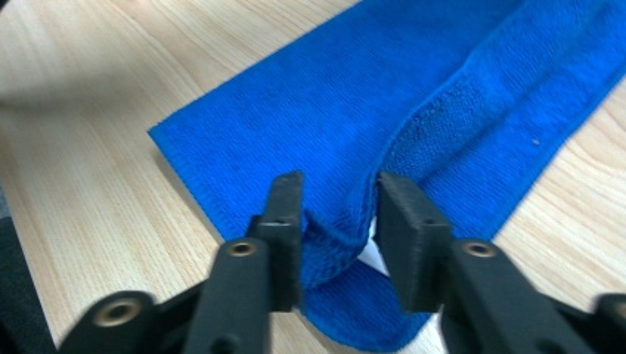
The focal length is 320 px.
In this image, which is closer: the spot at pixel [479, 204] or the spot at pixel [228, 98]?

the spot at pixel [479, 204]

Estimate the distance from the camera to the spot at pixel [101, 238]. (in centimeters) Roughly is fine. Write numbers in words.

fifteen centimetres

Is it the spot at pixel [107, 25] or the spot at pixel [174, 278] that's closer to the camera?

the spot at pixel [174, 278]

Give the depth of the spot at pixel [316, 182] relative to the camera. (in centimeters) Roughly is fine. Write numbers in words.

fifteen centimetres

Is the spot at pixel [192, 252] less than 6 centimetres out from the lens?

no

